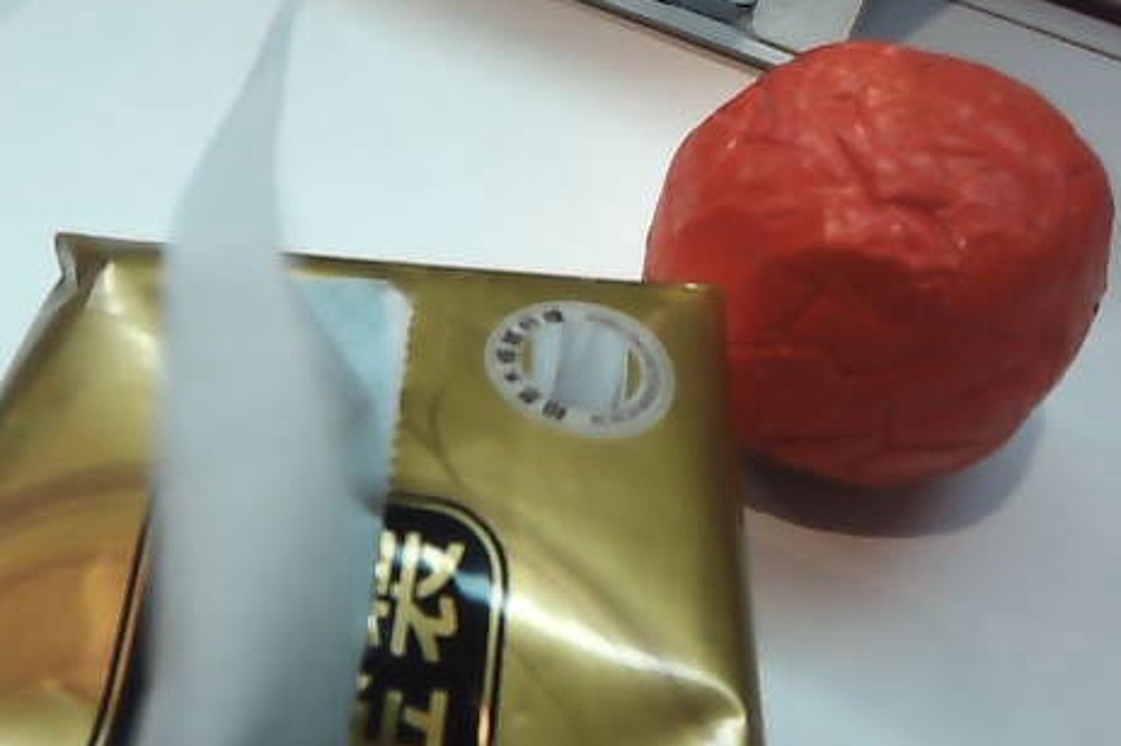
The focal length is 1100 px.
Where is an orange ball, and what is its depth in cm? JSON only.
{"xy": [894, 211], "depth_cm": 15.8}
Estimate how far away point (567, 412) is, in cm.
13.7
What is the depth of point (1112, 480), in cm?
21.1
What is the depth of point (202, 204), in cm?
24.8
